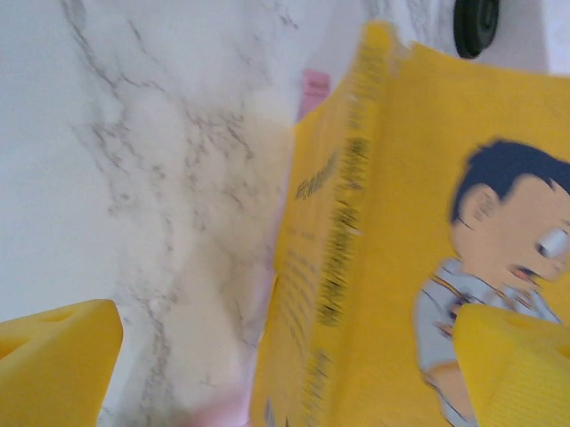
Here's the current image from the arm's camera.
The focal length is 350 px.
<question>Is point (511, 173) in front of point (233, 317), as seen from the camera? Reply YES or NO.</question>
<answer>YES</answer>
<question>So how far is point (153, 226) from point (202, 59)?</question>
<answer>approximately 9.7cm</answer>
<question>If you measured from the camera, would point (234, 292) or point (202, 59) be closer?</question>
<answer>point (202, 59)</answer>
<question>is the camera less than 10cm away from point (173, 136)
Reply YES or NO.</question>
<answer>NO</answer>
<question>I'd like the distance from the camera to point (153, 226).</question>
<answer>approximately 19.1cm</answer>
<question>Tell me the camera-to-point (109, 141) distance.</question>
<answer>approximately 16.8cm</answer>
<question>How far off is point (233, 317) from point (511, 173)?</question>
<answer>approximately 18.9cm</answer>
